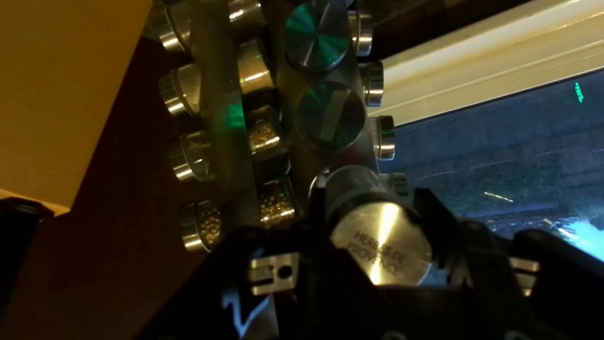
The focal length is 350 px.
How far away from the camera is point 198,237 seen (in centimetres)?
26.2

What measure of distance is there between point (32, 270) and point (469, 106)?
50.1cm

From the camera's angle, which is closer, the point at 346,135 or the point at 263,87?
the point at 346,135

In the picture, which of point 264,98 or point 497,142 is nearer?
point 264,98

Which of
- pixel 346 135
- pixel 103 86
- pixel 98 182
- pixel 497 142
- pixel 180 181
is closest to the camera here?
pixel 346 135

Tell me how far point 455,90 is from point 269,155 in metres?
0.291

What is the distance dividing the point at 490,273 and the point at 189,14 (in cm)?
27.4

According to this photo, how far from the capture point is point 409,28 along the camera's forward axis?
0.434 meters

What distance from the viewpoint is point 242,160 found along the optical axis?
0.843ft

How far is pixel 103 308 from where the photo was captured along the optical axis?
325mm

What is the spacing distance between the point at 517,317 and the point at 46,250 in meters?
0.360

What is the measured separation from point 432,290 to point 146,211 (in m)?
0.339

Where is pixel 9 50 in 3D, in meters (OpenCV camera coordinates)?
(-0.175, -0.072, 0.205)

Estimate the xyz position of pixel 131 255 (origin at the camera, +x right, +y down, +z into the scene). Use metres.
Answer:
(-0.175, 0.085, 0.350)

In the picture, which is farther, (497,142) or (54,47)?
(497,142)

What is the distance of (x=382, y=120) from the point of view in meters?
0.328

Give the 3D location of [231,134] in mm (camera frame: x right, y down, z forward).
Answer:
(-55, -27, 258)

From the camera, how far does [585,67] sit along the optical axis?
38.1 cm

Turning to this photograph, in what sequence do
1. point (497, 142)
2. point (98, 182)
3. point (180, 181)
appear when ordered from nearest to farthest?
point (180, 181) → point (98, 182) → point (497, 142)

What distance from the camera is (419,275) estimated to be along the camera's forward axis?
139 millimetres

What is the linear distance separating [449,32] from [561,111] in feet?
4.038

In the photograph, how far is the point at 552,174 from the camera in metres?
1.427

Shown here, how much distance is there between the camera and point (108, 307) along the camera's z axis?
328 millimetres
